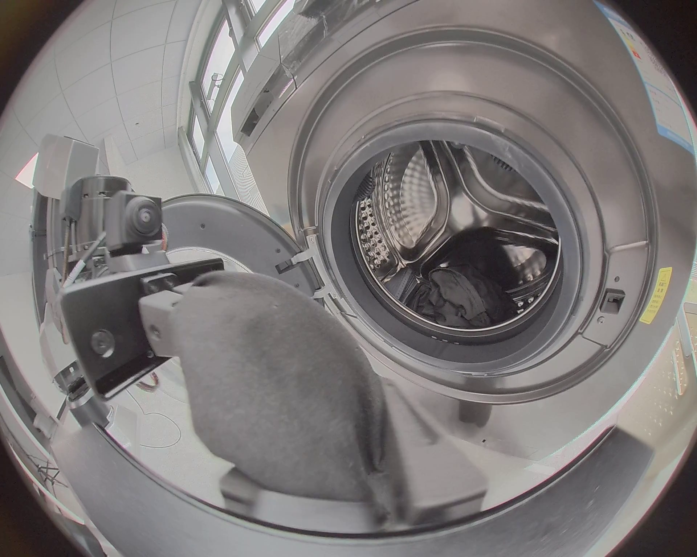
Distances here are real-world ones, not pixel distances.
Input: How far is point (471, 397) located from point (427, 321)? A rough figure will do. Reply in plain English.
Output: About 0.16 metres apart.
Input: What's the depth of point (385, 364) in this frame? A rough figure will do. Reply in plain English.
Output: It's roughly 0.36 metres from the lens.
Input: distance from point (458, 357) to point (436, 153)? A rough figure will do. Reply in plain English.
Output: They're about 0.41 metres apart.
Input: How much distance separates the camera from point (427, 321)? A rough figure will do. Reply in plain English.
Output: Somewhere near 0.34 metres.
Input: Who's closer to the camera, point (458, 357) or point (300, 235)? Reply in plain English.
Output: Looks like point (458, 357).
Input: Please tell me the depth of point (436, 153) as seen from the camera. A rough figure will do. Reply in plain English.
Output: It's about 0.35 metres away.
